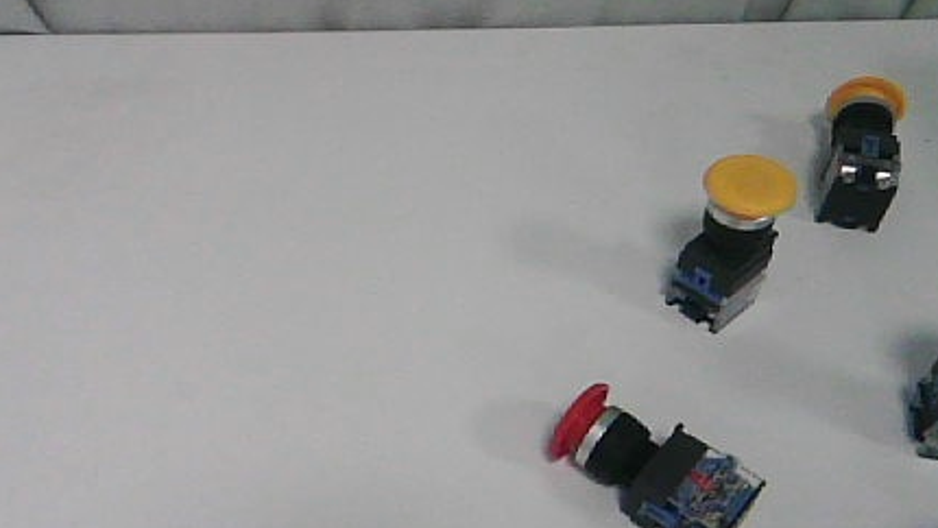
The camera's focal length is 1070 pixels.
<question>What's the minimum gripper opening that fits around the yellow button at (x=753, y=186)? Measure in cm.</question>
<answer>3.8 cm</answer>
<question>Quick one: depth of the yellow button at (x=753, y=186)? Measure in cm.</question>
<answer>45.8 cm</answer>
